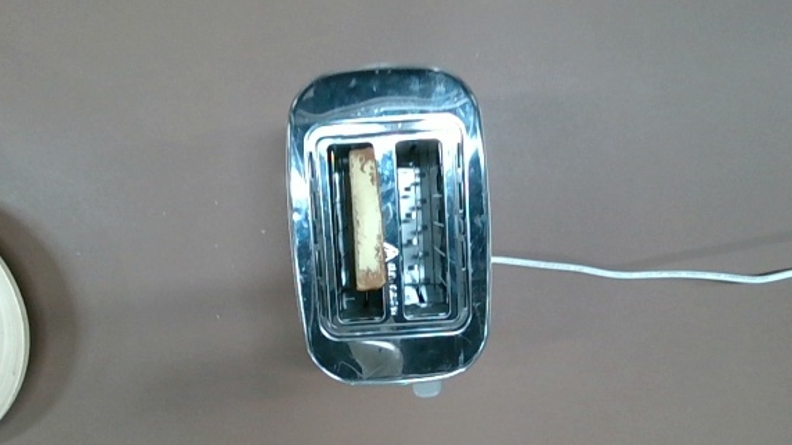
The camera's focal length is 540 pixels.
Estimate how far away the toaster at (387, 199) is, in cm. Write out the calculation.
Real size ≈ 24.5 cm
Edge pixels: (382, 68), (395, 383)
Apparent size = √((395 - 382)² + (383 - 68)²) = 315 px
Distance from the camera = focal length · real size / apparent size = 540 · 24.5 / 315 = 42.0 cm
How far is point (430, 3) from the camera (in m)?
0.561
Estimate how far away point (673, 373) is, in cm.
61.2
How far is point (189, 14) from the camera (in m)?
0.562
